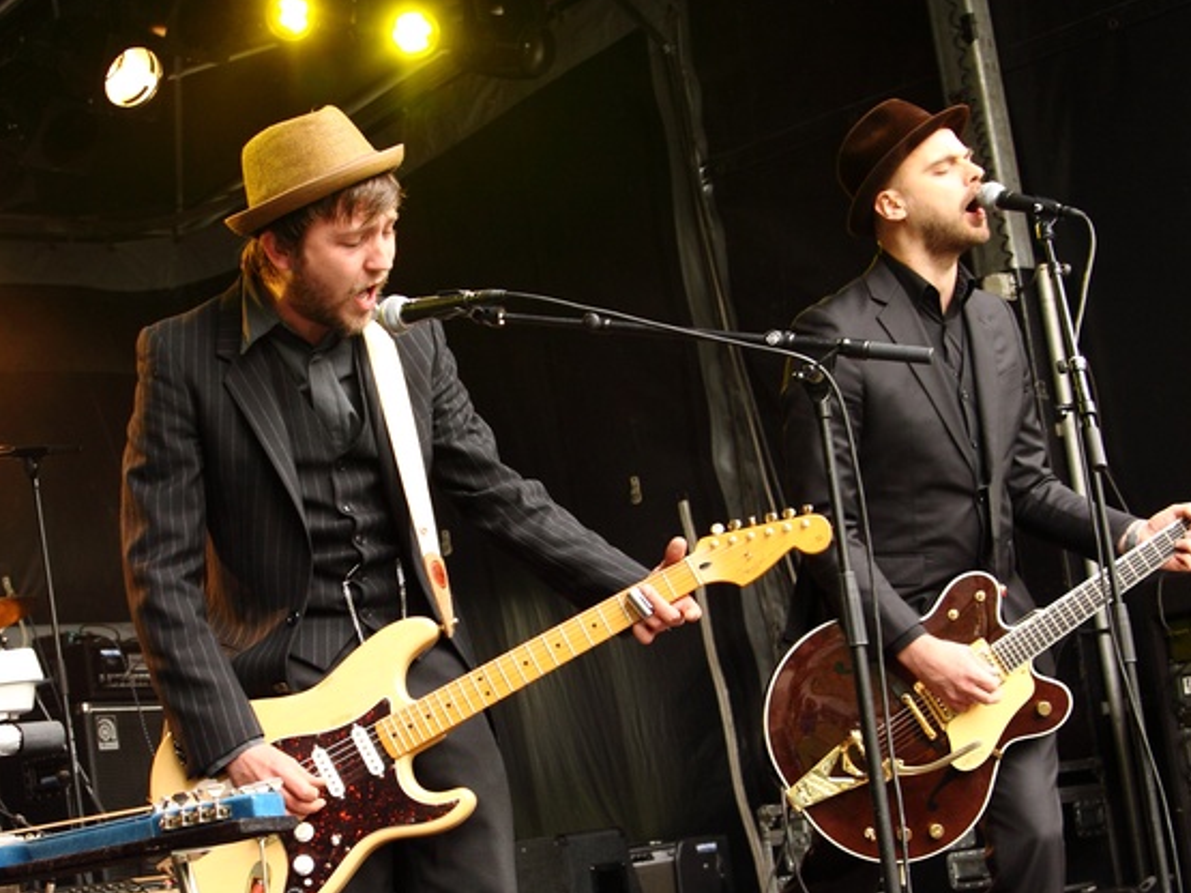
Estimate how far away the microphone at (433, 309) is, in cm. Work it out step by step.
Edges: (375, 315), (505, 306)
Physical span across the line of sight: about 19.9 cm
Span in pixels = sqrt((505 - 375)^2 + (315 - 306)^2) = 130 px
Focal length: about 2020 px
Depth = focal length * physical span / span in pixels = 2020 * 19.9 / 130 = 309.2 cm
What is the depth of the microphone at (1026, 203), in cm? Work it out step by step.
Edges: (974, 196), (1089, 219)
Physical span across the line of sight: about 22.5 cm
Span in pixels = sqrt((1089 - 974)^2 + (219 - 196)^2) = 117 px
Depth = focal length * physical span / span in pixels = 2020 * 22.5 / 117 = 388.5 cm
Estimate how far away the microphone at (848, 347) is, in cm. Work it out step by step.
Edges: (762, 341), (930, 359)
Physical span across the line of sight: about 28.3 cm
Span in pixels = sqrt((930 - 762)^2 + (359 - 341)^2) = 169 px
Depth = focal length * physical span / span in pixels = 2020 * 28.3 / 169 = 338.3 cm
